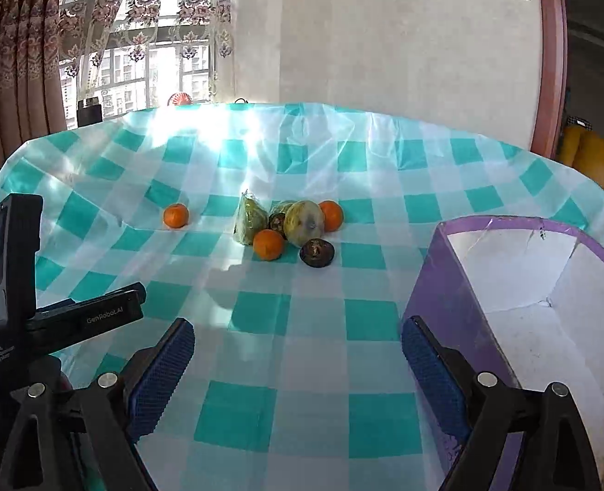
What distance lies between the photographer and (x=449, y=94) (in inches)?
25.87

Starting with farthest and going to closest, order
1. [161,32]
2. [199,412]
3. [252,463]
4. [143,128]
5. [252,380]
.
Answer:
[161,32] → [143,128] → [252,380] → [199,412] → [252,463]

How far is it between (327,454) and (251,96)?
1154 millimetres

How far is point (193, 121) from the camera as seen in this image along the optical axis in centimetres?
48.3

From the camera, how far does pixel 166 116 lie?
48.2 centimetres

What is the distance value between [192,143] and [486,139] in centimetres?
57.1

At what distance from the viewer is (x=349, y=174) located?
0.487m

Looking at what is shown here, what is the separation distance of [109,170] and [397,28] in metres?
0.897

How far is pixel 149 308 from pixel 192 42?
3.944ft

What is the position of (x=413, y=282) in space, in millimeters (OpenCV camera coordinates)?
(135, 45, 324)

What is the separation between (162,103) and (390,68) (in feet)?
3.549

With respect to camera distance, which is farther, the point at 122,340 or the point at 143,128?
the point at 143,128

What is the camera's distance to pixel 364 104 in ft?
2.983

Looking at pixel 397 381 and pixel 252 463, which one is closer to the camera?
pixel 252 463

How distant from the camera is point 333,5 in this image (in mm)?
803

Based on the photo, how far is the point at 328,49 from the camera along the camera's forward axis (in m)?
0.909

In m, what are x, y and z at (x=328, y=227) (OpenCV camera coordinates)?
(0.037, -0.026, 0.401)

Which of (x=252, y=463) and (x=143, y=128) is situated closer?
(x=252, y=463)

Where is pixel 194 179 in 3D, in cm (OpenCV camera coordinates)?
(-19.6, -12.1, 48.7)

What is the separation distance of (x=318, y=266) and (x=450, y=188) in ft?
0.935

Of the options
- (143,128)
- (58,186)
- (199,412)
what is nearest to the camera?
(199,412)

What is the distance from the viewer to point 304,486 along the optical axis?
13.9 centimetres

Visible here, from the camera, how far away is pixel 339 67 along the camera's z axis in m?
0.921
